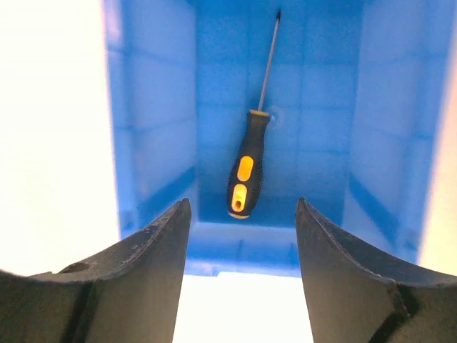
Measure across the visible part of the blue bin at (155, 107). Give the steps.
True size ≈ 15.0 cm
Opposite edges: (113, 138), (435, 138)
Size in the image = 435 − 113 = 322 px
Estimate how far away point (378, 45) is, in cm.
19.0
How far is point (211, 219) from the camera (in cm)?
26.1
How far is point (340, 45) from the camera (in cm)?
21.7
